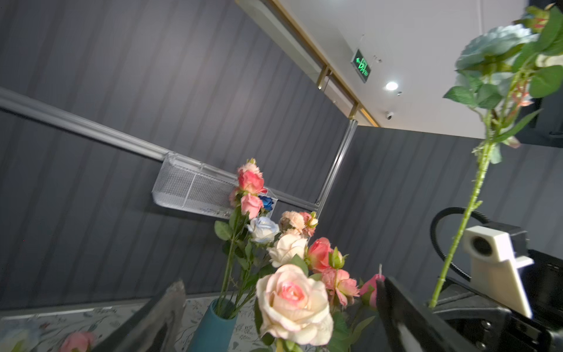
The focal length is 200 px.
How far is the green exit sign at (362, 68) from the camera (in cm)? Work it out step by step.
Physical size: about 29.1 cm
Edges: (354, 55), (368, 78)
Apparent size = sqrt((368 - 354)^2 + (78 - 55)^2) = 27 px
Distance = focal length * physical size / apparent size = 200 * 29.1 / 27 = 215.6 cm
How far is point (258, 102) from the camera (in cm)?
72.8
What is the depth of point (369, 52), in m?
2.14
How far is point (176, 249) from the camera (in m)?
0.70
